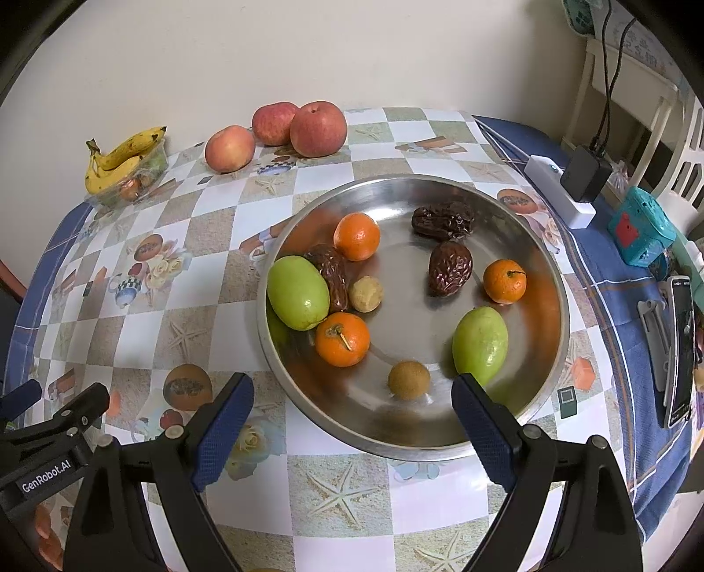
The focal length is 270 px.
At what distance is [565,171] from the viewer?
0.720 feet

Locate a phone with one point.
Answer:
(680, 352)

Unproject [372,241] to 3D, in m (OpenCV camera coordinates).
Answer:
(0.016, -0.047, 0.203)

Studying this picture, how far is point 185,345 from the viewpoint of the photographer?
7.83 inches

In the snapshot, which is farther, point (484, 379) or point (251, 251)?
point (251, 251)

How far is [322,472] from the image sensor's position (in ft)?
0.49

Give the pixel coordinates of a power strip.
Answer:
[559,189]

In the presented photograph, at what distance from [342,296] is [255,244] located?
4.48 inches

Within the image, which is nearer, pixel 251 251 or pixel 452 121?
pixel 251 251

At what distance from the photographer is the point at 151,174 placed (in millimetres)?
334

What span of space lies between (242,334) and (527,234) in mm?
252

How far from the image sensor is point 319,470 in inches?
5.90

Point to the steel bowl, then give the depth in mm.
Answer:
(546, 264), 175 mm

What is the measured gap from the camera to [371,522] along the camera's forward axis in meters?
0.13

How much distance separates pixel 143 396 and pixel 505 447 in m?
0.26

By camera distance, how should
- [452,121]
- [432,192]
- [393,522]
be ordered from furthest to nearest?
[452,121]
[432,192]
[393,522]

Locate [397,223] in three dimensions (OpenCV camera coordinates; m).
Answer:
(0.043, -0.073, 0.240)

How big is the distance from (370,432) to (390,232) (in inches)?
6.62

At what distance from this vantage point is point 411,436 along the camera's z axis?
13.9 centimetres

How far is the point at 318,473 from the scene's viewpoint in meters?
0.15
